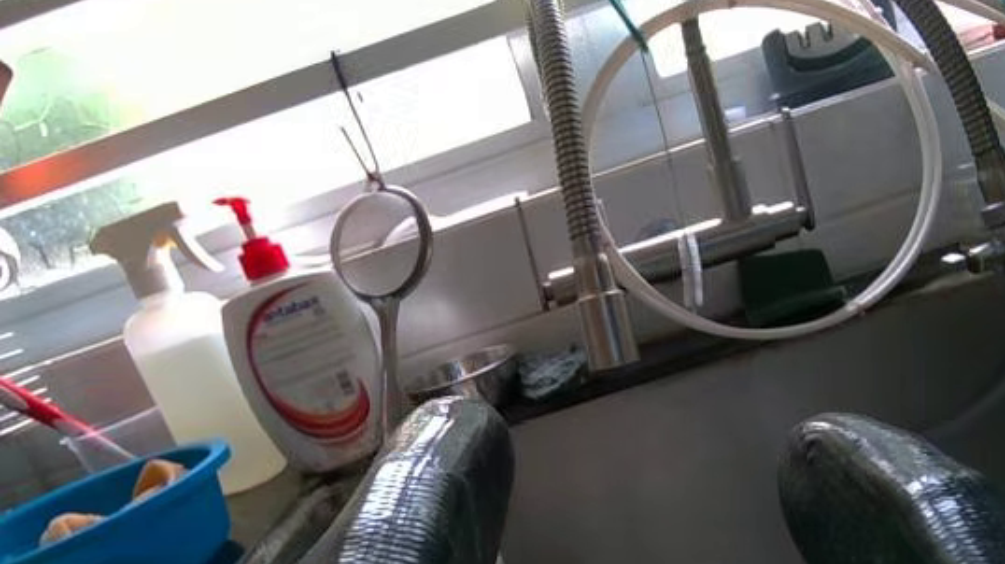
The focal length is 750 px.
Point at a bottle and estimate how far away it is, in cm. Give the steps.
Pixel: (301, 337)
Opposite edges: (271, 242), (341, 467)
Size in pixels = sqrt((341 - 271)^2 + (467 - 242)^2) = 236 px
Real size: about 15.8 cm
Distance from the camera = focal length * real size / size in pixels = 750 * 15.8 / 236 = 50.2 cm
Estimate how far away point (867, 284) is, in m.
0.521
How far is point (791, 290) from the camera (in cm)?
52.3
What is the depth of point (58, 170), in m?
0.539
